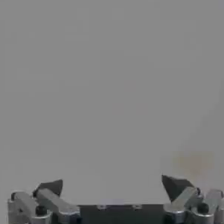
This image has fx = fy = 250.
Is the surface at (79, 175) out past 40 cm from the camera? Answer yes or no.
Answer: yes
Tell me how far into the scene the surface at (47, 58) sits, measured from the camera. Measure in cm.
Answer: approximately 59.0 cm
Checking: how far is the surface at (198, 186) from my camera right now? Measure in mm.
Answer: approximately 546 mm
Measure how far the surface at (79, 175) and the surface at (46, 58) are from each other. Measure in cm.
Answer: approximately 28.8 cm
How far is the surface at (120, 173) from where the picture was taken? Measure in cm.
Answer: approximately 56.3 cm
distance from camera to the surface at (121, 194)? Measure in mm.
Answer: approximately 561 mm
